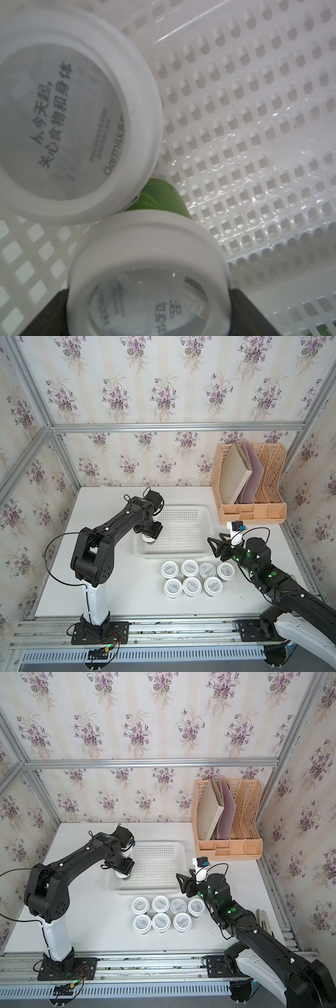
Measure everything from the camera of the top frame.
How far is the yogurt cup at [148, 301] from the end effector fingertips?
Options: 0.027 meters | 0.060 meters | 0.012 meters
0.012 meters
